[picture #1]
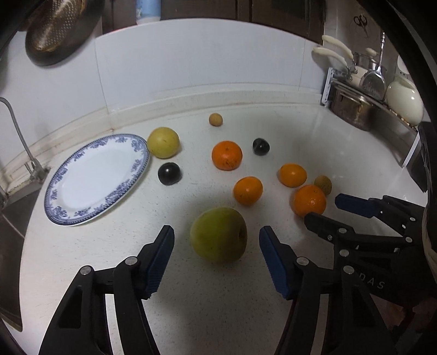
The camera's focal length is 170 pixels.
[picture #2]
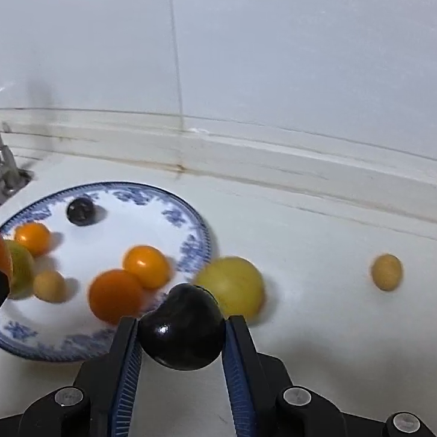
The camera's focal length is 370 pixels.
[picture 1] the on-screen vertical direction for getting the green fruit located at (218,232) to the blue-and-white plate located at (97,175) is up
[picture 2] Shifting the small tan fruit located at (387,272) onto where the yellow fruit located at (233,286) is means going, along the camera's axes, 12.6 cm to the left, 0.3 cm down and 2.1 cm back.
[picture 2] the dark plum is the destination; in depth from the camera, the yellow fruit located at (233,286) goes closer
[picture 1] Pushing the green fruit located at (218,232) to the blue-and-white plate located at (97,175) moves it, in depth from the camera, farther
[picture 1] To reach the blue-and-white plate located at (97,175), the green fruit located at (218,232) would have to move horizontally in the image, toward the left.
